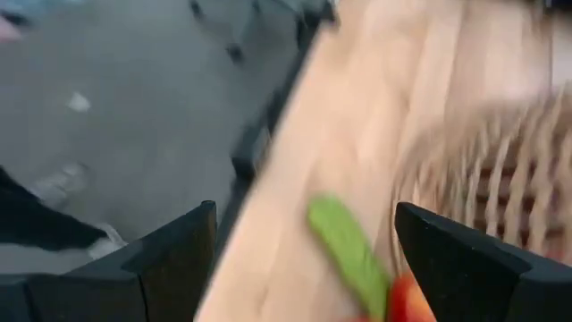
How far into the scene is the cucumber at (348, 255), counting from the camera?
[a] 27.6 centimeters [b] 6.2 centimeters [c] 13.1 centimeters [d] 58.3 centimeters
[a] 27.6 centimeters
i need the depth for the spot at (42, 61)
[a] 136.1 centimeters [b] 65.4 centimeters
[a] 136.1 centimeters
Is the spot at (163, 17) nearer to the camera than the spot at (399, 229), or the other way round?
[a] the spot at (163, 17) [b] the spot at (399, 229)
[b] the spot at (399, 229)
